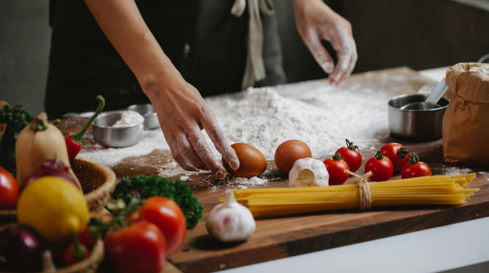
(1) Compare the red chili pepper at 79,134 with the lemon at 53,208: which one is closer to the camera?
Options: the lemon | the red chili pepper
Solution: the lemon
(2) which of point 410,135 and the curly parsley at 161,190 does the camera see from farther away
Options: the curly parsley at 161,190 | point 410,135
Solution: point 410,135
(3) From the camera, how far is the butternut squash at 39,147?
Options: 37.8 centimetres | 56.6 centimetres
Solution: 56.6 centimetres
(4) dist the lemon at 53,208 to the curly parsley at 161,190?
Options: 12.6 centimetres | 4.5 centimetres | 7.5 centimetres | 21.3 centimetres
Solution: 12.6 centimetres
